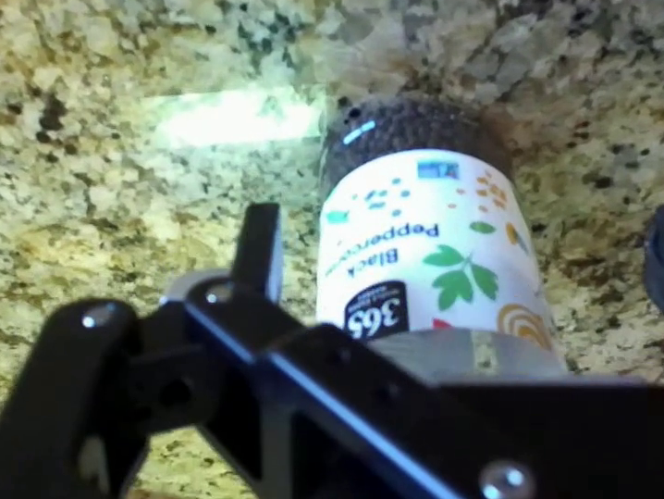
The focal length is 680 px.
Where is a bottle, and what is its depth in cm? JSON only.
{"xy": [429, 280], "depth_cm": 16.9}
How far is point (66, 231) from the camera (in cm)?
27.3
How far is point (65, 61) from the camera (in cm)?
21.9
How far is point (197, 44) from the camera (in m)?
0.21
